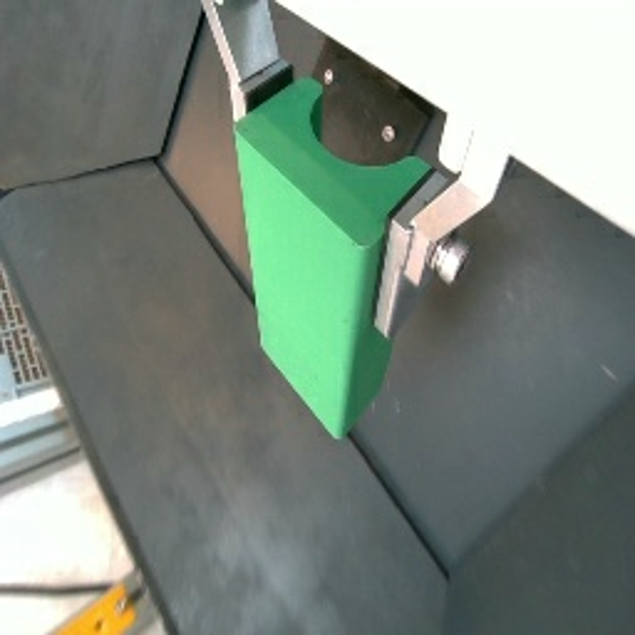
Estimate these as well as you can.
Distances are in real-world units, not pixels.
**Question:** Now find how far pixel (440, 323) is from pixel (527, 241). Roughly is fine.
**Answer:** 82 mm.

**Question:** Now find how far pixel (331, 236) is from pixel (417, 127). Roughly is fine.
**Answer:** 248 mm.

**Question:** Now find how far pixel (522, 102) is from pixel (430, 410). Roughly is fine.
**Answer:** 300 mm.

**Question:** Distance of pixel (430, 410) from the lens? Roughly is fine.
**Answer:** 345 mm.

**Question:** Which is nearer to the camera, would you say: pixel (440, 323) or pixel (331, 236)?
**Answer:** Pixel (331, 236).

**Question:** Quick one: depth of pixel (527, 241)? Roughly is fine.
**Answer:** 291 mm.

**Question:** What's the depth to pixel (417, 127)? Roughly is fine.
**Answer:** 322 mm.

